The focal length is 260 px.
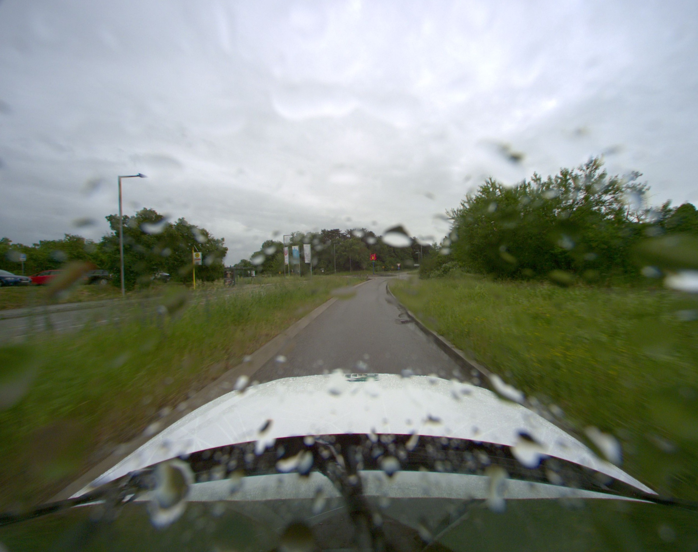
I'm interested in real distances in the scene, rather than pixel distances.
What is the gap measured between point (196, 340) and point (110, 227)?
2266 cm

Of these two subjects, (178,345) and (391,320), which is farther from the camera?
(391,320)

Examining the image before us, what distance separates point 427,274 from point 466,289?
82.2ft

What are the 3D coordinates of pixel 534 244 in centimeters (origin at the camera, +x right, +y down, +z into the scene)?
(886, -144, 1278)

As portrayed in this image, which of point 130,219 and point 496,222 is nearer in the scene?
point 496,222

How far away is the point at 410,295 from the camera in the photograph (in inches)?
493

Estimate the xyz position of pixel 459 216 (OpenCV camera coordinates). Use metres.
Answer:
(7.78, -4.25, 19.22)

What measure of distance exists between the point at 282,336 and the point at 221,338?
142cm

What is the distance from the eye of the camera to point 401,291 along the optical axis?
672 inches

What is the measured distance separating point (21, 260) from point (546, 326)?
38659 millimetres

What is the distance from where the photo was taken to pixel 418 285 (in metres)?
15.8

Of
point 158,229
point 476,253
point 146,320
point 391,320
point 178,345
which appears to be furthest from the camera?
point 158,229

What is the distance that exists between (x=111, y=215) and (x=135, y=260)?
449 cm

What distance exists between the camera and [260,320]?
7052 millimetres

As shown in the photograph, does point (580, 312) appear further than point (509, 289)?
No

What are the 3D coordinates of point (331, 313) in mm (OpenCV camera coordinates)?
(-889, 1530, 10363)

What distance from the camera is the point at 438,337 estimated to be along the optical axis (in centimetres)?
615

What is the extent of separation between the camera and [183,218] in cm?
2612

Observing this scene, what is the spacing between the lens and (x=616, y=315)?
4421mm

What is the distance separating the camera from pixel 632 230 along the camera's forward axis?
35.8 ft

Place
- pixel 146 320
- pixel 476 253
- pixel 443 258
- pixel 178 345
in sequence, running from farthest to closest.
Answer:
1. pixel 443 258
2. pixel 476 253
3. pixel 146 320
4. pixel 178 345

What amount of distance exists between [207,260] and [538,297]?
94.6ft

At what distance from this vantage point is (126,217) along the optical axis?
21.0 m
